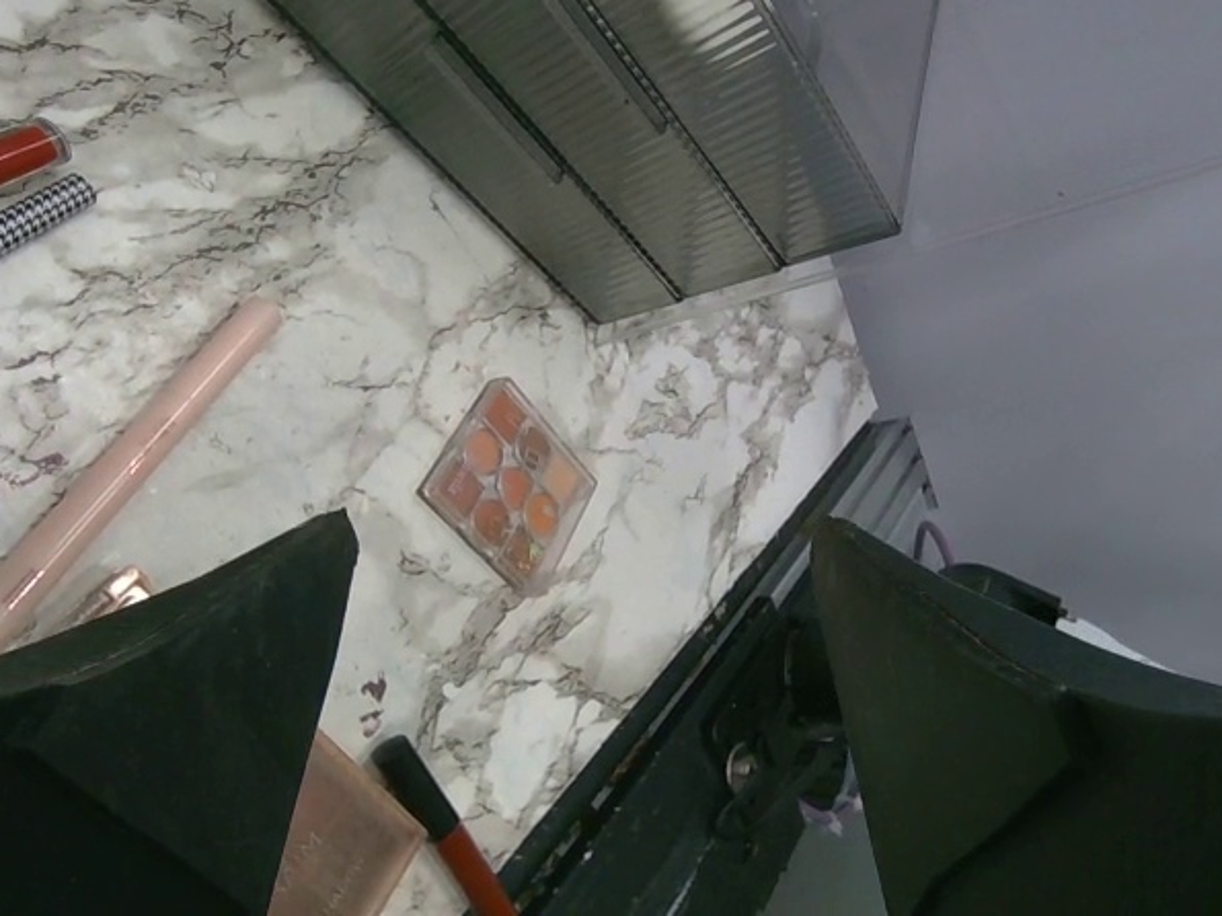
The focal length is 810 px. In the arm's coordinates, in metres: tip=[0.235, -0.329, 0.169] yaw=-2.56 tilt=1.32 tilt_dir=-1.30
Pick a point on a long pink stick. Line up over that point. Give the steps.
Long pink stick: pixel (120, 473)
Spot straight below the gripper: (204, 592)
Offset right in the picture ≈ -0.032 m
Offset up in the picture ≈ 0.029 m
Picture right, in the arm's axes = (cos(yaw), sin(yaw)) = (cos(-2.56), sin(-2.56)) = (-0.836, -0.549)
Picture up, in the arm's axes = (-sin(yaw), cos(yaw)) = (0.549, -0.836)
Move = offset right * picture right + offset up * picture up = -0.032 * (-0.836, -0.549) + 0.029 * (0.549, -0.836) = (0.043, -0.007) m
Target = tip + move = (0.235, -0.329) + (0.043, -0.007) = (0.278, -0.336) m
Length of the move = sqrt(0.043^2 + (-0.007)^2) = 0.044 m
Lined up to begin with (within 0.02 m)? 0.044 >= 0.02, so no
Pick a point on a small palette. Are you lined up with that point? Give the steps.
Small palette: pixel (510, 487)
Spot straight below the gripper: (204, 592)
Offset right in the picture ≈ 0.113 m
Offset up in the picture ≈ 0.051 m
Picture right, in the arm's axes = (cos(yaw), sin(yaw)) = (cos(-2.56), sin(-2.56)) = (-0.836, -0.549)
Picture up, in the arm's axes = (-sin(yaw), cos(yaw)) = (0.549, -0.836)
Move = offset right * picture right + offset up * picture up = 0.113 * (-0.836, -0.549) + 0.051 * (0.549, -0.836) = (-0.066, -0.105) m
Target = tip + move = (0.235, -0.329) + (-0.066, -0.105) = (0.169, -0.434) m
Length of the move = sqrt((-0.066)^2 + (-0.105)^2) = 0.124 m
Lined up (within 0.02 m)? 0.124 >= 0.02, so no
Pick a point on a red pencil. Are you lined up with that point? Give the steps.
Red pencil: pixel (5, 159)
Spot straight below the gripper: (204, 592)
Offset right in the picture ≈ -0.075 m
Offset up in the picture ≈ 0.107 m
Picture right, in the arm's axes = (cos(yaw), sin(yaw)) = (cos(-2.56), sin(-2.56)) = (-0.836, -0.549)
Picture up, in the arm's axes = (-sin(yaw), cos(yaw)) = (0.549, -0.836)
Move = offset right * picture right + offset up * picture up = -0.075 * (-0.836, -0.549) + 0.107 * (0.549, -0.836) = (0.121, -0.048) m
Target = tip + move = (0.235, -0.329) + (0.121, -0.048) = (0.356, -0.377) m
Length of the move = sqrt(0.121^2 + (-0.048)^2) = 0.130 m
Lined up (within 0.02 m)? 0.130 >= 0.02, so no
